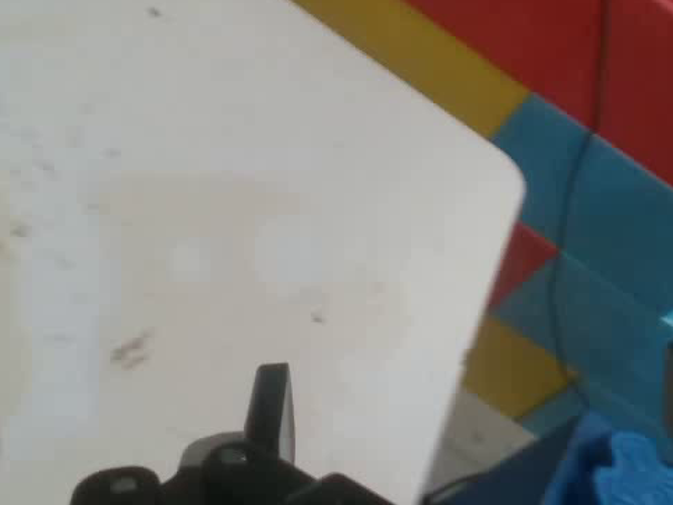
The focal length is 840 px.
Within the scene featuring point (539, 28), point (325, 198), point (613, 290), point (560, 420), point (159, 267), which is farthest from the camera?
point (560, 420)

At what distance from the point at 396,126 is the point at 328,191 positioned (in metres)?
0.093

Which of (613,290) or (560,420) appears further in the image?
(560,420)

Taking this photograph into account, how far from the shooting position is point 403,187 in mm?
538

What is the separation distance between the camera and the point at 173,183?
450 mm

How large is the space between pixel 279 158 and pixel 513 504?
1.420 feet

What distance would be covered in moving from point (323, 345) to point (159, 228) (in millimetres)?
104

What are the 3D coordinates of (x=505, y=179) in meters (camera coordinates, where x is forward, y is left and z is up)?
(0.593, -0.118, 0.051)

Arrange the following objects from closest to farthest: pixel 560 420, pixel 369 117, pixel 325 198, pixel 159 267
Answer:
pixel 159 267 → pixel 325 198 → pixel 369 117 → pixel 560 420

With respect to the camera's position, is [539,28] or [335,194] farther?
[539,28]

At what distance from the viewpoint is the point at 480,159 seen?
59.2cm

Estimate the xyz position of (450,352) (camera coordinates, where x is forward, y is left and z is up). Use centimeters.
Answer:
(47.9, -6.5, -5.6)

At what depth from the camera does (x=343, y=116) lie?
54.9 centimetres

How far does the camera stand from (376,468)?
0.416 meters

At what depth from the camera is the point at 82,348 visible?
0.376m

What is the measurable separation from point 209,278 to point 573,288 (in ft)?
2.065

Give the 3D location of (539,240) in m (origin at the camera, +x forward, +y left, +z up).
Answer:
(0.939, -0.225, 0.013)

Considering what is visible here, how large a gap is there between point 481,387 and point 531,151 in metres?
0.391

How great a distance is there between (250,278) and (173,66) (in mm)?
146

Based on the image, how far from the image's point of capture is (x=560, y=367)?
105.5cm

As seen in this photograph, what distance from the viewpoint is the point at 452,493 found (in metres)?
1.012

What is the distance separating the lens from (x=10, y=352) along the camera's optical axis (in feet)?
1.178
